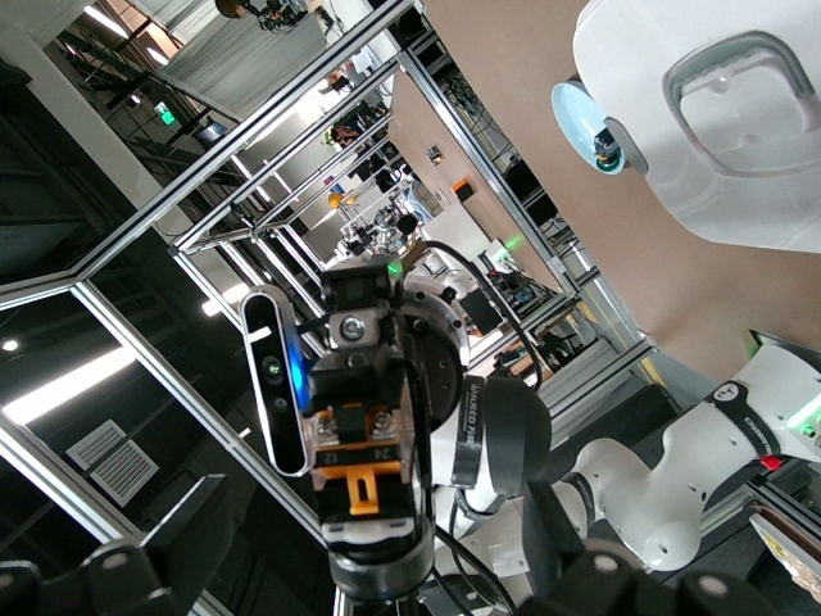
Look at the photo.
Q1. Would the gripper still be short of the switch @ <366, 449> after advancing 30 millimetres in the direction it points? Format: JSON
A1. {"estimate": false}

